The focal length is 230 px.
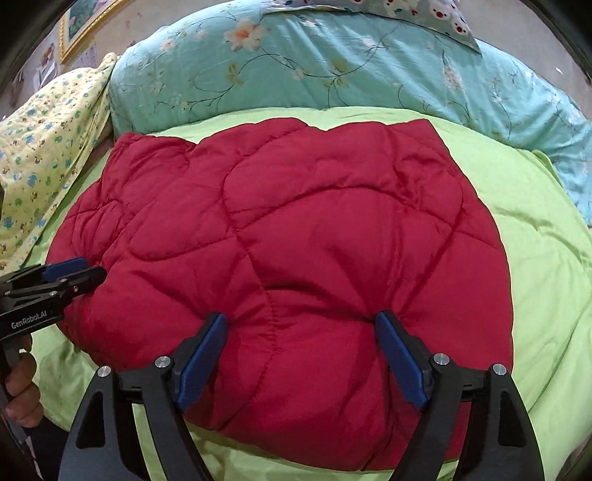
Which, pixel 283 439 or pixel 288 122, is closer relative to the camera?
pixel 283 439

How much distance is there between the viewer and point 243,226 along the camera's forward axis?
13.3 centimetres

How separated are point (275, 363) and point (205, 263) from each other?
65 millimetres

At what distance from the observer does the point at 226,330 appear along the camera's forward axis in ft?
0.346

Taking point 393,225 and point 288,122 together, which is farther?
point 288,122

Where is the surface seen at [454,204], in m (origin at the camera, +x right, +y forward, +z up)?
(0.109, 0.131, 0.034)

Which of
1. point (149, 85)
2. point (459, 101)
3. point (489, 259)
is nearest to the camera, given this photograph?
point (489, 259)

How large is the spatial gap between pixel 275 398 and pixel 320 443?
0.106 feet

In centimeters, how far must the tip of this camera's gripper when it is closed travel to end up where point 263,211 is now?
6.7

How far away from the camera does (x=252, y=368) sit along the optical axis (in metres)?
0.098

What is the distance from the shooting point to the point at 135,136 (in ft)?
0.852

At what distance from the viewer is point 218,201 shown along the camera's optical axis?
5.83 inches

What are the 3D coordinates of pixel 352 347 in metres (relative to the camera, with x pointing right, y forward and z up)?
(0.025, 0.101, -0.045)

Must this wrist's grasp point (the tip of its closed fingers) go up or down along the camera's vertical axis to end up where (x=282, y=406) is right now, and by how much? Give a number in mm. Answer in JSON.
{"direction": "down", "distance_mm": 33}

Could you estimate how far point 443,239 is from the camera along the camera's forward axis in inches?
4.72

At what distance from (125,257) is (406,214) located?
7.51 inches

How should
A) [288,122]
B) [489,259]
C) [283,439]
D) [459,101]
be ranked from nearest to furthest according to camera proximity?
[283,439] → [489,259] → [288,122] → [459,101]

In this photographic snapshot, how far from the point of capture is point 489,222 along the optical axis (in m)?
0.121

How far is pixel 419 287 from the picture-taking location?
0.111 m

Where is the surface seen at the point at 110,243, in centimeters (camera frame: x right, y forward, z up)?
(-16.4, 14.6, 0.8)

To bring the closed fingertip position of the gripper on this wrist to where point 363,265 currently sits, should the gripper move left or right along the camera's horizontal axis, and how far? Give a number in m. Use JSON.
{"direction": "right", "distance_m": 0.031}

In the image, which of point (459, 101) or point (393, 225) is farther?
point (459, 101)

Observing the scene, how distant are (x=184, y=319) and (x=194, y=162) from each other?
178 mm

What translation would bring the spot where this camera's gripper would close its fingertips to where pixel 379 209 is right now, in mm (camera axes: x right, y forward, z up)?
(47, 2, 63)

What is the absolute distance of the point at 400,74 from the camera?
38.7cm

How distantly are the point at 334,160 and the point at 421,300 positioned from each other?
10.9cm

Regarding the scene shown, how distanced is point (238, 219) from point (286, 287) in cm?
5.3
